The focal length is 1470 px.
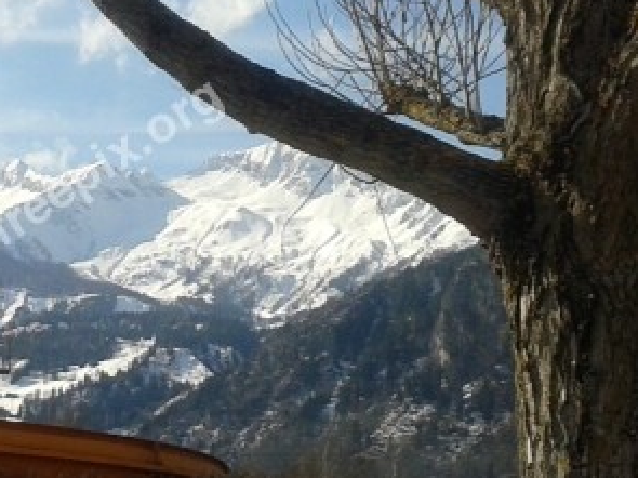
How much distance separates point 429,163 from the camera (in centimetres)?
457

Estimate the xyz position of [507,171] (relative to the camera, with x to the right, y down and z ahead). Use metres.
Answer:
(0.58, -0.21, 4.62)

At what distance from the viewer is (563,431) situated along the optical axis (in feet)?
14.4

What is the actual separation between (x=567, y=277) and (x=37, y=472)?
7134mm

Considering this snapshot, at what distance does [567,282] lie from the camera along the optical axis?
4.46 m

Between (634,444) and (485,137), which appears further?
(485,137)

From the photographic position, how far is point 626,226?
447 cm

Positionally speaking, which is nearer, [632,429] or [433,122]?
[632,429]

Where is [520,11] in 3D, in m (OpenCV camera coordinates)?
(0.65, -0.74, 4.91)

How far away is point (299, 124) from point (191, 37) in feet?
1.45

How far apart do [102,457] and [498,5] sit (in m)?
7.56

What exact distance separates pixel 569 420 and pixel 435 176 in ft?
2.73

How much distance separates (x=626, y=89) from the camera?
441 centimetres

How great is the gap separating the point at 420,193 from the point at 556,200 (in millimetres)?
406

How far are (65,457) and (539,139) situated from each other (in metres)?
7.71

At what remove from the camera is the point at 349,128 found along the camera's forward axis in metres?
4.56

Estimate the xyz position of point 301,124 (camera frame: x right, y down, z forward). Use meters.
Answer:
(-0.06, -0.36, 4.57)

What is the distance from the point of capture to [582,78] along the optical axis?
4622mm

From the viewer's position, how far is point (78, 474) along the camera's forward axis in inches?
443

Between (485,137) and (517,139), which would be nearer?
(517,139)

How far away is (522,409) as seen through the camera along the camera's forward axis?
14.9 feet
